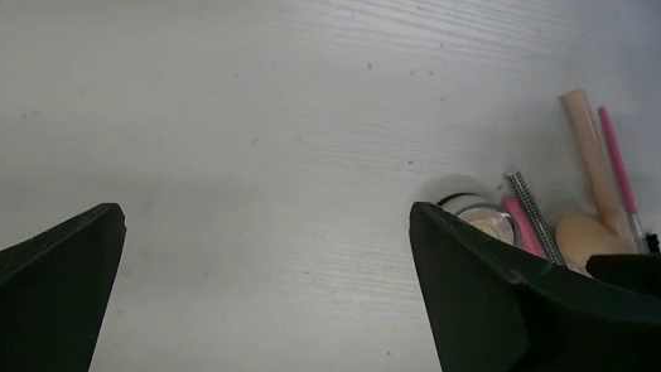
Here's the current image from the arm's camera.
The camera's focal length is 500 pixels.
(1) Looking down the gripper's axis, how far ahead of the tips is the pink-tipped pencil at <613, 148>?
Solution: I'd say 15.0 centimetres.
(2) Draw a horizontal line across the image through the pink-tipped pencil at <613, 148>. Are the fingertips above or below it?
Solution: The fingertips appear below the pink-tipped pencil at <613, 148> in the image.
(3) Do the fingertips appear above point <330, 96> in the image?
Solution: No.
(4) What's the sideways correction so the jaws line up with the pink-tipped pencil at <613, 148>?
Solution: About 25.0 centimetres to the right, I think.
